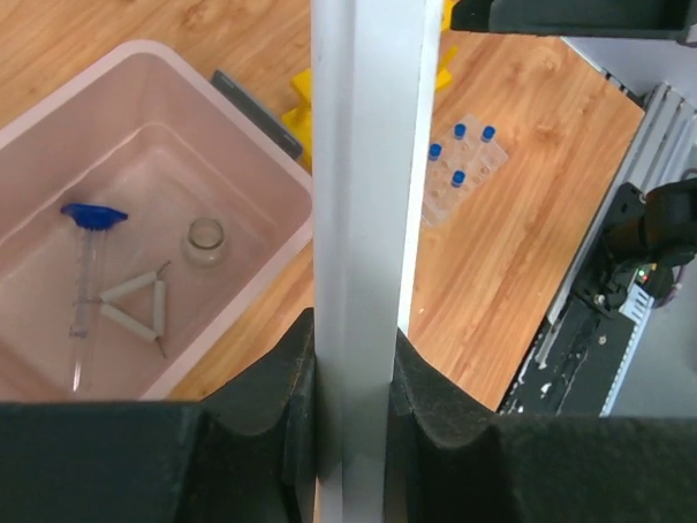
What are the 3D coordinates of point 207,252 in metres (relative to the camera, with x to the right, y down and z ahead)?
(-0.126, -0.008, 0.447)

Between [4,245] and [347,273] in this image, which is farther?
[4,245]

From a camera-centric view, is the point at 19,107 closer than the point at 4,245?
No

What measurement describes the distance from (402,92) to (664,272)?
2.444ft

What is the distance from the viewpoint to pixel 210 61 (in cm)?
56.8

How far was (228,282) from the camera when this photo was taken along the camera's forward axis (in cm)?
51.5

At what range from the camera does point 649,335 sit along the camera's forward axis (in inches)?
25.77

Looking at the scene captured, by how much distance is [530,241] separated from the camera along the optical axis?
2.089ft

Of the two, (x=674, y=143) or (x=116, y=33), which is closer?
(x=116, y=33)

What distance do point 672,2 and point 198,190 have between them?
0.430m

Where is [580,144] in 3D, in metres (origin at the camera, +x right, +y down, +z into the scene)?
(0.328, -0.166, 0.698)

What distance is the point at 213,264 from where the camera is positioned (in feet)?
1.553

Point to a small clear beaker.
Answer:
(204,240)

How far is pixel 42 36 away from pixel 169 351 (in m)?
0.359

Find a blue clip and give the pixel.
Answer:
(93,217)

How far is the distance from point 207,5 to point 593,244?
0.572 meters

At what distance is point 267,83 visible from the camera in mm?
582

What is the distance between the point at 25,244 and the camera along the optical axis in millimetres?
455

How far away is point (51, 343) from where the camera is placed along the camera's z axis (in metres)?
0.457

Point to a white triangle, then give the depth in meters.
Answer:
(137, 309), 0.481 meters
